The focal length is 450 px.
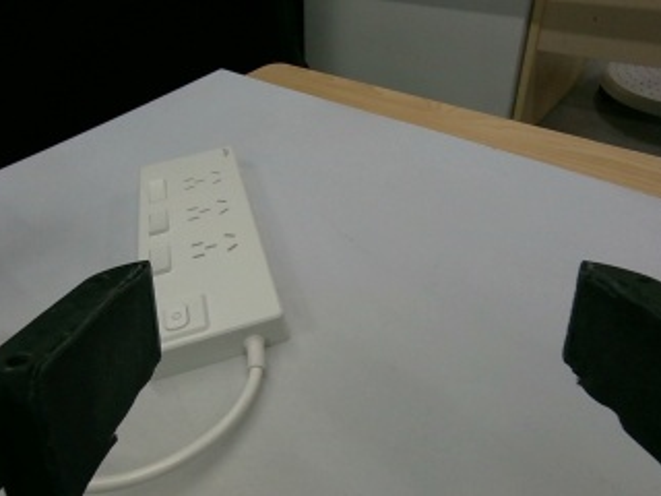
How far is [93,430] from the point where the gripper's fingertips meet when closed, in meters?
0.07

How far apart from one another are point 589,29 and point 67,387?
1.51 meters

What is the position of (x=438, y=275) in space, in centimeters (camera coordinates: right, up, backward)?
(7.2, -1.9, -30.4)

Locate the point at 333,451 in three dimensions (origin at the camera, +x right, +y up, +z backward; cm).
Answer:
(0.1, -10.1, -22.2)

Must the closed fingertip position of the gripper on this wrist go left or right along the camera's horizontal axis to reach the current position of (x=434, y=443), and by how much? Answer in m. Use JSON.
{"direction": "right", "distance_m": 0.045}

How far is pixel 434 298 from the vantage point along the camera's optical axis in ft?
0.95

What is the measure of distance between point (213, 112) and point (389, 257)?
32.0cm

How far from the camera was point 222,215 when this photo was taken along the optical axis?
1.098ft

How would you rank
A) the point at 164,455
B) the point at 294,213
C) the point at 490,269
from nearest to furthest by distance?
the point at 164,455
the point at 490,269
the point at 294,213

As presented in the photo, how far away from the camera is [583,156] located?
0.43 meters

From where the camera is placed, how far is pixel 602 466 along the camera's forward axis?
0.21 metres

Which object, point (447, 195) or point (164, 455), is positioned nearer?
point (164, 455)

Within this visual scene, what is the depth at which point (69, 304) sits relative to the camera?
0.07 metres

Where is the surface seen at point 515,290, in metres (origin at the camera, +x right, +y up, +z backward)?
(0.118, -0.027, -0.289)

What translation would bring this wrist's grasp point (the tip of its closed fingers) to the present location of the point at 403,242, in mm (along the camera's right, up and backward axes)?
(47, 10, -218)

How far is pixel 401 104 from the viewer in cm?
54.4

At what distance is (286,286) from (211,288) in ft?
0.17

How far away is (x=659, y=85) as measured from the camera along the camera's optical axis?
1.55 metres

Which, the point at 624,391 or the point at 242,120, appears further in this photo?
the point at 242,120

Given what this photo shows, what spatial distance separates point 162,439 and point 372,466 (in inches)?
4.35

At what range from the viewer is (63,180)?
1.453 feet

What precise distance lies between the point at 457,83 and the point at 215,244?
1438mm

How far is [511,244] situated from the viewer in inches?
12.60

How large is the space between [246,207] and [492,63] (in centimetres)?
135.3

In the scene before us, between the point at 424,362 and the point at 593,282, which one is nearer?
the point at 593,282

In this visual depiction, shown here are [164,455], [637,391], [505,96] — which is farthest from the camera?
[505,96]

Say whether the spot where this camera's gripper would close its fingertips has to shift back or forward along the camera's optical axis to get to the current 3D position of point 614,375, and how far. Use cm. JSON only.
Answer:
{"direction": "back", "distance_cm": 3.2}
